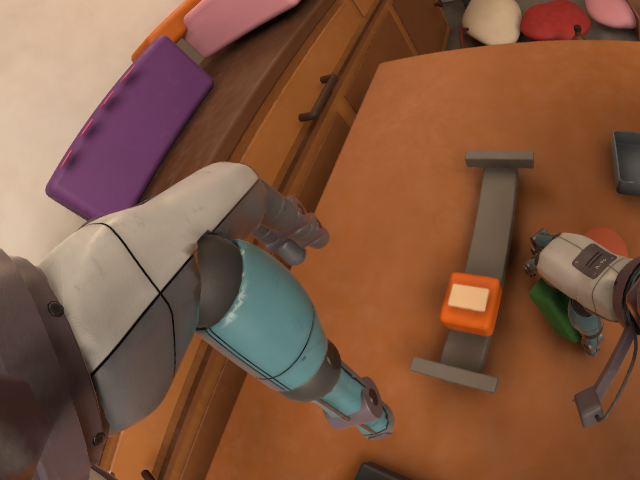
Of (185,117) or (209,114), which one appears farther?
(185,117)

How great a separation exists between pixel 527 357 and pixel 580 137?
39.9 cm

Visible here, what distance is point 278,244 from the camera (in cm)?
25.1

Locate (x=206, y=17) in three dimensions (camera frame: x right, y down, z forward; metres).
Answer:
(-0.428, -0.839, 1.000)

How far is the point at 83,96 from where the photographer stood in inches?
44.96

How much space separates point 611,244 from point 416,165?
398mm

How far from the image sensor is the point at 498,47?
0.66m

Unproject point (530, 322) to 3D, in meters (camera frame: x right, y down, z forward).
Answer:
(0.293, 0.115, 0.386)

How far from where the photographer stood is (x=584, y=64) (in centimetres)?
48.9

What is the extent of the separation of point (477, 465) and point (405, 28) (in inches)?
72.86

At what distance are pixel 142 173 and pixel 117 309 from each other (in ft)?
3.19

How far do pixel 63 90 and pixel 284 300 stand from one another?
163.9cm

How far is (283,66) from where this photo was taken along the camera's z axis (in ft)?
2.81

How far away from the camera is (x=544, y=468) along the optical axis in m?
0.28

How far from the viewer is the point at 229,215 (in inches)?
4.46

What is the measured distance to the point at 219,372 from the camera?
2.747 feet

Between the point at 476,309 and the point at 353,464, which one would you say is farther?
the point at 353,464

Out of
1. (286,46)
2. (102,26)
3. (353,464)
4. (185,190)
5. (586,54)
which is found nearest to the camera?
(185,190)

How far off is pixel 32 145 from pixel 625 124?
190.2 cm

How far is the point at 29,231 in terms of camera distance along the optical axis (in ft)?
3.39

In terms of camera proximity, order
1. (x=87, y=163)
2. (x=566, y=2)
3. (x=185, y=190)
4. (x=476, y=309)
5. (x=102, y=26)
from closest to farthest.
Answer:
(x=185, y=190) < (x=476, y=309) < (x=87, y=163) < (x=102, y=26) < (x=566, y=2)

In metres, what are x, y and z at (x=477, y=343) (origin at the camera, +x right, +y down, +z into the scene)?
(0.210, 0.138, 0.392)

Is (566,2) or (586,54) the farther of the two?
(566,2)
